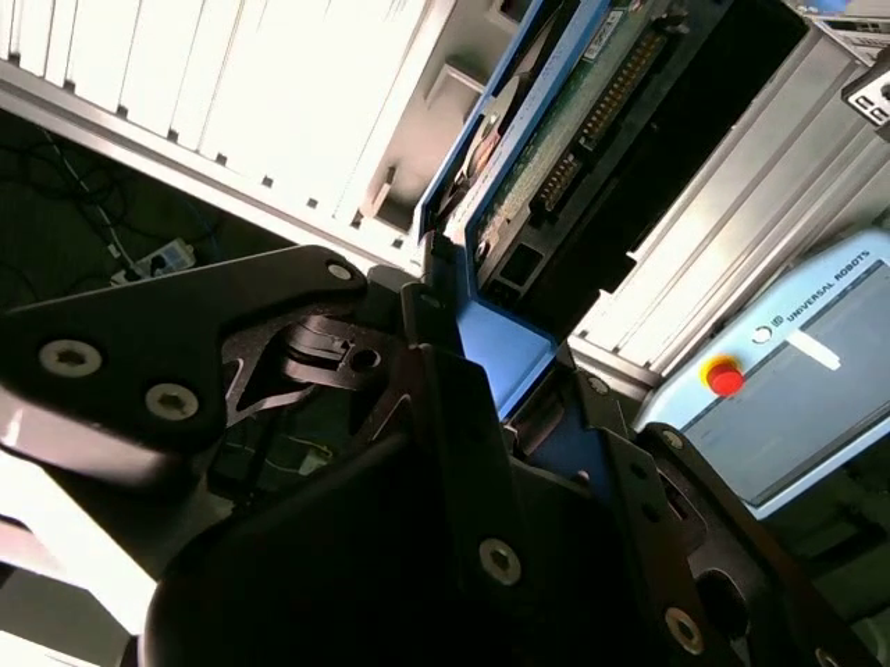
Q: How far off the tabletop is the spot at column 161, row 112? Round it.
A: 0 cm
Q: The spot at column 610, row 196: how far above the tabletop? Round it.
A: 34 cm
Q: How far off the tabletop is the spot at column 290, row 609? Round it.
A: 42 cm
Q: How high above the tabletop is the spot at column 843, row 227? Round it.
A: 0 cm
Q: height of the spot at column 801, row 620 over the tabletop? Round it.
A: 41 cm
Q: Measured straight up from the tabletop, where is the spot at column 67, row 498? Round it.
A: 41 cm
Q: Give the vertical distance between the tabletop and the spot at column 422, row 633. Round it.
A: 42 cm
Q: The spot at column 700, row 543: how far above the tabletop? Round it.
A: 39 cm
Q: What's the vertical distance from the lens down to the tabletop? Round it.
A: 46 cm
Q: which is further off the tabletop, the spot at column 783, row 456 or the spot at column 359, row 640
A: the spot at column 359, row 640
